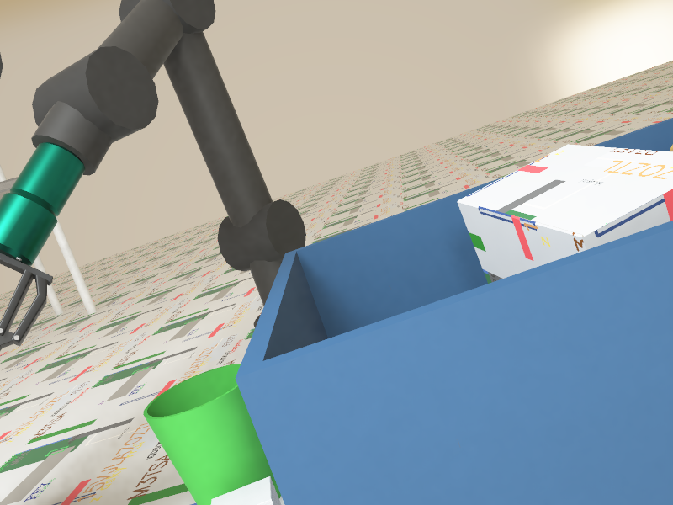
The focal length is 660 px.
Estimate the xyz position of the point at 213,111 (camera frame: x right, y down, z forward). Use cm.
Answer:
(-16.8, -19.2, 90.4)

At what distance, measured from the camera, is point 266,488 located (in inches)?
17.84

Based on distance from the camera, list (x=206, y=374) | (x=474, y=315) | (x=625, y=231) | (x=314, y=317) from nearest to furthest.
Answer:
1. (x=474, y=315)
2. (x=625, y=231)
3. (x=314, y=317)
4. (x=206, y=374)

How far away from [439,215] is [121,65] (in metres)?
0.372

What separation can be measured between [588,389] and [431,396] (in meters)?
0.061

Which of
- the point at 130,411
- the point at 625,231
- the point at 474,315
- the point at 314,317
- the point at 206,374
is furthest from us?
the point at 130,411

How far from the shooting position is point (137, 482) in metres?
0.640

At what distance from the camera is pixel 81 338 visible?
5.390ft

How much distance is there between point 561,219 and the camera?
31.7 centimetres

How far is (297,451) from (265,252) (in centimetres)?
67.9

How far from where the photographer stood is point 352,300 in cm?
54.7

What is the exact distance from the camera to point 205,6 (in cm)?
89.9

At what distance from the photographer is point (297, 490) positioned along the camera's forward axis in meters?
0.262

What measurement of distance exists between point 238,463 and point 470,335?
287mm

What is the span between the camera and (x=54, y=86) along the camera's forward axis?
26.62 inches

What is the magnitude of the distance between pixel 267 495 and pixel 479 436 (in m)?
0.229

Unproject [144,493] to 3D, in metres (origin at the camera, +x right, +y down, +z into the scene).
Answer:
(-0.176, 0.221, 0.610)

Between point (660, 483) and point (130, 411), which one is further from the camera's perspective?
point (130, 411)

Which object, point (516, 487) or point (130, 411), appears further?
point (130, 411)

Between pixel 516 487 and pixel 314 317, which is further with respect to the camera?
pixel 314 317

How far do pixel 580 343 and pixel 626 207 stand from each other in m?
0.081

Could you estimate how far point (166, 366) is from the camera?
41.61 inches

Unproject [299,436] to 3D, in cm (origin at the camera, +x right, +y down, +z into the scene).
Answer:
(-1.4, 7.1, 25.8)
